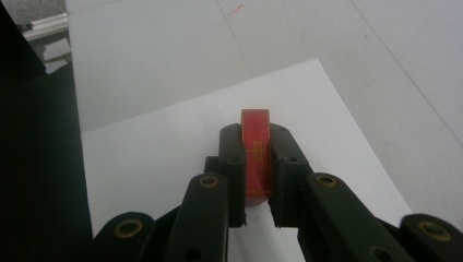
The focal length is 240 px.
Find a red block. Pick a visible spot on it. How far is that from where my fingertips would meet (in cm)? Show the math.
Where the fingertips would meet: at (249, 149), depth: about 11.2 cm
Red block: at (254, 117), depth: about 9.5 cm
Ahead = object depth - fingertip depth = 9.5 - 11.2 = -1.7 cm
Right of the fingertips: about 0.1 cm
Down from the fingertips: about -1.4 cm
Distance = sqrt(ahead^2 + right^2 + down^2) = sqrt((-1.7)^2 + 0.1^2 + (-1.4)^2) = 2.2 cm
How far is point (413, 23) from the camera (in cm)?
16.3
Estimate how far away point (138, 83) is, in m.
0.15
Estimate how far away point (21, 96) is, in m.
0.16
